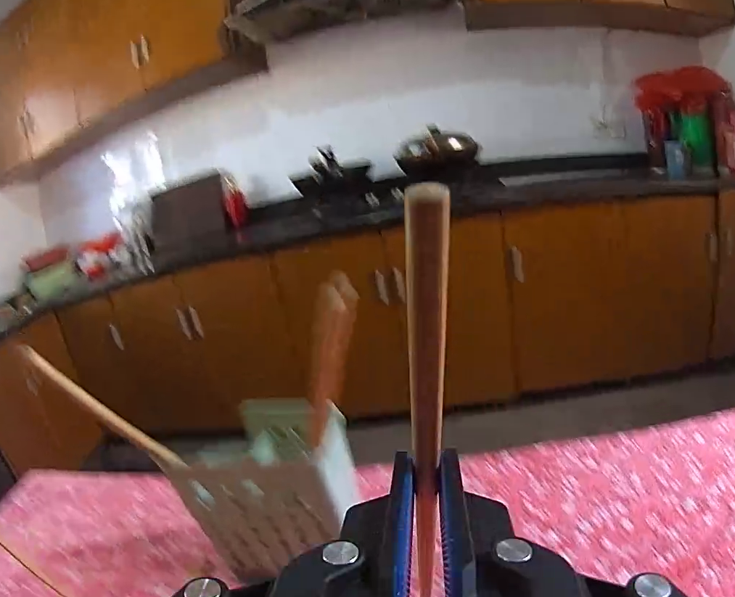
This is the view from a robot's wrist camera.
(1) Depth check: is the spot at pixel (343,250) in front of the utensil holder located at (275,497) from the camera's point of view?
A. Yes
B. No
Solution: B
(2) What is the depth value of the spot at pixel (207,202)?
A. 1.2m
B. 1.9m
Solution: B
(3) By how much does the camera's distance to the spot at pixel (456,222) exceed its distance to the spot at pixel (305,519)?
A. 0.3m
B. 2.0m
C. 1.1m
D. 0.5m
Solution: C
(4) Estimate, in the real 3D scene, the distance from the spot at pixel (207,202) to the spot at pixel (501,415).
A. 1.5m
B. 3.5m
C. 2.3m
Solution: A
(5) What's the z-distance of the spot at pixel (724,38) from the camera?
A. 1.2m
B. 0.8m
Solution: A
